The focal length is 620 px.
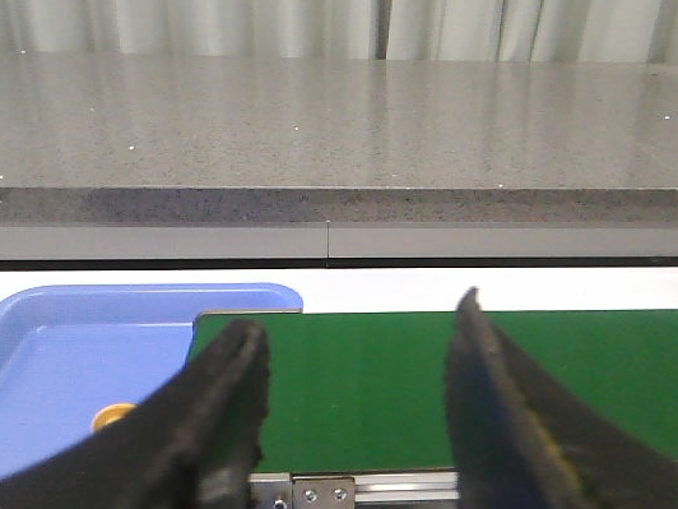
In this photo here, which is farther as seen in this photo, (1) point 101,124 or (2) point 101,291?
(1) point 101,124

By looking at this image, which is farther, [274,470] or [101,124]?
[101,124]

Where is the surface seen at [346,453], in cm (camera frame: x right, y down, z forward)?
(0.4, 11.4, 36.8)

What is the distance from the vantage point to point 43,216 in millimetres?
641

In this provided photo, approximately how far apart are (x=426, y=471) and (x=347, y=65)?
88.1 cm

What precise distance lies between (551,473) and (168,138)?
739mm

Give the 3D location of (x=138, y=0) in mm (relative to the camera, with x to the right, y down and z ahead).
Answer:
(-355, -449, 1101)

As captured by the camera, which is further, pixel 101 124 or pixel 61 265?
pixel 101 124

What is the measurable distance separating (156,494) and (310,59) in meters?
1.144

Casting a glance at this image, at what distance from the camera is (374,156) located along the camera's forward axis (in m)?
0.707

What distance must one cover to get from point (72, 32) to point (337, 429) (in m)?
1.026

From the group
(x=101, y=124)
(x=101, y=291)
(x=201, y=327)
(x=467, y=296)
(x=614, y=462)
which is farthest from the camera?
(x=101, y=124)

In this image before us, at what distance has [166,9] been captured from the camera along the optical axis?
3.693 feet

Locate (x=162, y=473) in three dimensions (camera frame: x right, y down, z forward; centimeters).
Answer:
(-2.0, 2.4, 7.3)

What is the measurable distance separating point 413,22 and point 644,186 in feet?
2.103

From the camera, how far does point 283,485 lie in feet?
1.160

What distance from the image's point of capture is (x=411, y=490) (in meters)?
0.363

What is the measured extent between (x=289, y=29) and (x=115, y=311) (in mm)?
715

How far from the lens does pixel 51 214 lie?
0.640 meters

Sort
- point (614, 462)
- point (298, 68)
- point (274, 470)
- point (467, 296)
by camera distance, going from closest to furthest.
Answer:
point (614, 462)
point (467, 296)
point (274, 470)
point (298, 68)

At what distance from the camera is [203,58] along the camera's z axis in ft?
3.736

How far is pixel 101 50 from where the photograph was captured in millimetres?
1178

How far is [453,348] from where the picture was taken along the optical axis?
0.117m
